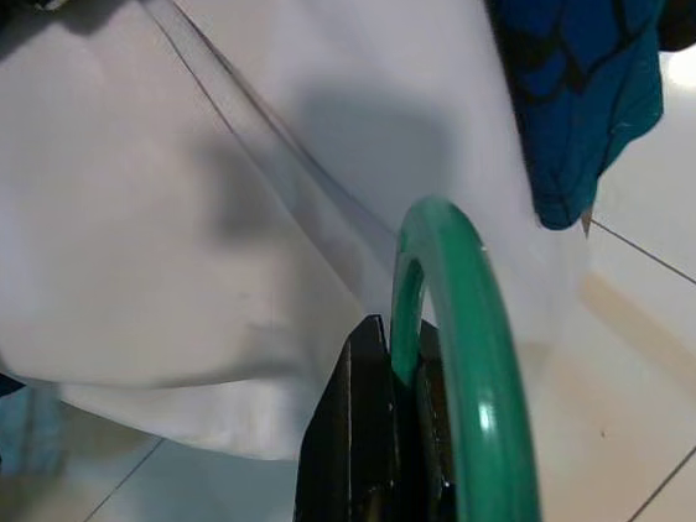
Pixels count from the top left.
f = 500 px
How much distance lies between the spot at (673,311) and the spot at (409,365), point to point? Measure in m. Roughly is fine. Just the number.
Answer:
0.71
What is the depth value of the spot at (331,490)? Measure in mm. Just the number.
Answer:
64
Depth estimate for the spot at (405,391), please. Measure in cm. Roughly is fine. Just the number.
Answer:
8
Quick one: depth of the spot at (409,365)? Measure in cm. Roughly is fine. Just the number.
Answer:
8
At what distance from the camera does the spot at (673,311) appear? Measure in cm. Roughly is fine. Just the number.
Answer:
65
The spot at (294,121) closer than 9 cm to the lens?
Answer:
no
